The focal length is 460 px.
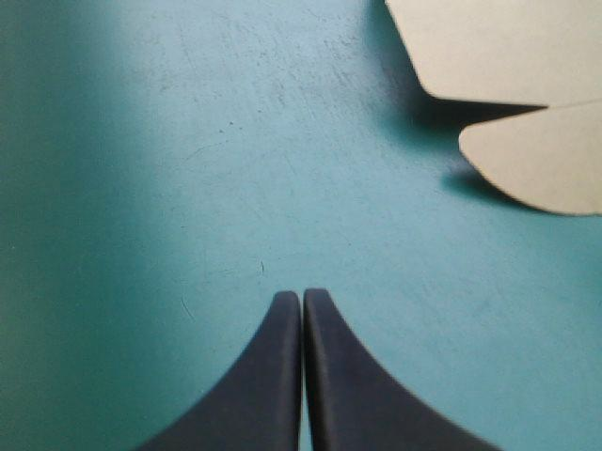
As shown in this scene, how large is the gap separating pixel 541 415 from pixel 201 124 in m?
0.32

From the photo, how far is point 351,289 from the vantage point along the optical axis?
302 millimetres

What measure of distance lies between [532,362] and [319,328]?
240 millimetres

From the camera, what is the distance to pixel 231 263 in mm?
307

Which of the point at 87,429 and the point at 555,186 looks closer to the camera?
the point at 87,429

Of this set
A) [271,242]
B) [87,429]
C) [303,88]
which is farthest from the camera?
[303,88]

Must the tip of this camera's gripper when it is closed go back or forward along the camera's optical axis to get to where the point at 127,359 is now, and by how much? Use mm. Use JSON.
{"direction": "forward", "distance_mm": 140}

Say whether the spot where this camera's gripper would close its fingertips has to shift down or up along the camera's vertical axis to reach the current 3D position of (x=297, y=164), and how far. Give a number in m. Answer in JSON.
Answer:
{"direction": "up", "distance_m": 0.062}

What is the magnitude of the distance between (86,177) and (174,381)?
6.79 inches

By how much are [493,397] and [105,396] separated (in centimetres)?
21.1

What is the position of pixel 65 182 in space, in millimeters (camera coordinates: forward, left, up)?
(340, 167, 14)

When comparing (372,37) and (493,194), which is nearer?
(493,194)

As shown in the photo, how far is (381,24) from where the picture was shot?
53.9 centimetres

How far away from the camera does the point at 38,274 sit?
11.41 inches

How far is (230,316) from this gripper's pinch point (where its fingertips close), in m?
0.17

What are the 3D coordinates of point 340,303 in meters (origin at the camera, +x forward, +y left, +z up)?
(0.295, -0.028, -0.064)

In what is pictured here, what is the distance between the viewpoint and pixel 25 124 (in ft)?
1.23

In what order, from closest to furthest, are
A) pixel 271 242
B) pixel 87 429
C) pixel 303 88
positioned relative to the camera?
pixel 87 429 < pixel 271 242 < pixel 303 88

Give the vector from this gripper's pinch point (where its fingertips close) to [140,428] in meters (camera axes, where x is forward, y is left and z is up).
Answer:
(0.118, 0.080, -0.083)

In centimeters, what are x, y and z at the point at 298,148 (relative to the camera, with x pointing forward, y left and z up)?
(38.8, -0.2, 4.5)

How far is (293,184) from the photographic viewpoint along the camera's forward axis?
1.179 ft

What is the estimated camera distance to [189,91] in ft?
1.39

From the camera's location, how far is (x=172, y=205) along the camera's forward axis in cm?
33.5

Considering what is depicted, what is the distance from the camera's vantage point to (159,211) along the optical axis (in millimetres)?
330

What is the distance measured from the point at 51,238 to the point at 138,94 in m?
0.16

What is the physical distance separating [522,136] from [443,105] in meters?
0.08

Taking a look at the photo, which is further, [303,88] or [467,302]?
[303,88]
